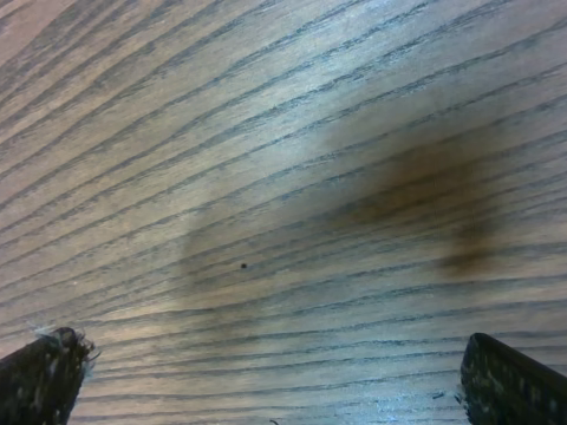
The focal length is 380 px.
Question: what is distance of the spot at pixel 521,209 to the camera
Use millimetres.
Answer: 112

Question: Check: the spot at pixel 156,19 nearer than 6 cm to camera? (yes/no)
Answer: No.

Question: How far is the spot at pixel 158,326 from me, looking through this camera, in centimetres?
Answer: 15.3

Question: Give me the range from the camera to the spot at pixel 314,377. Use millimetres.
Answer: 140

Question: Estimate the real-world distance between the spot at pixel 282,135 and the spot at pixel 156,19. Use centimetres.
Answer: 5.8

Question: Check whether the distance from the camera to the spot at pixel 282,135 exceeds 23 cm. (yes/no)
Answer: No.

